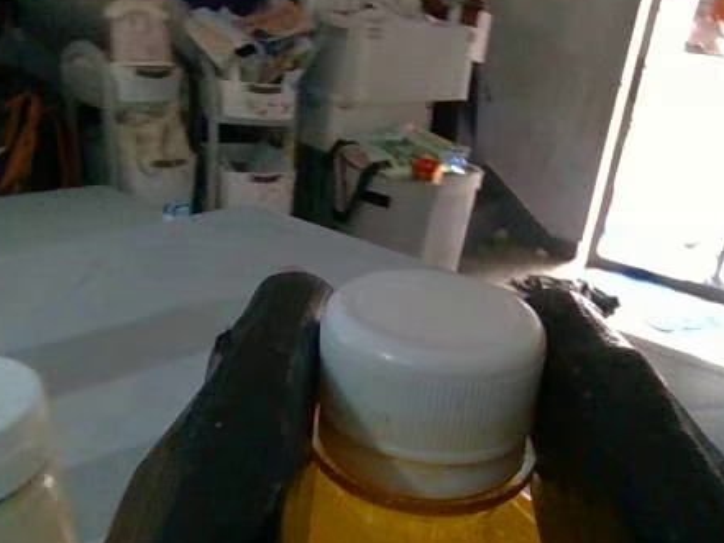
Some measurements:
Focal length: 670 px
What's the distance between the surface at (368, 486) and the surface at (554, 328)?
About 3.1 centimetres.
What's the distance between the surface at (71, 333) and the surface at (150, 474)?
About 43.3 centimetres.
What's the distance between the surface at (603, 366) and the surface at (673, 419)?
About 1.0 centimetres.
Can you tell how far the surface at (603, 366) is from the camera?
About 7.5 centimetres.
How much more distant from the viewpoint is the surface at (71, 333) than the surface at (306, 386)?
About 38.1 centimetres.
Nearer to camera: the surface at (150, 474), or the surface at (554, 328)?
The surface at (150, 474).
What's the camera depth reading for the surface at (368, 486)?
About 7.9 centimetres.
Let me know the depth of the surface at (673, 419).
About 6.8 centimetres.
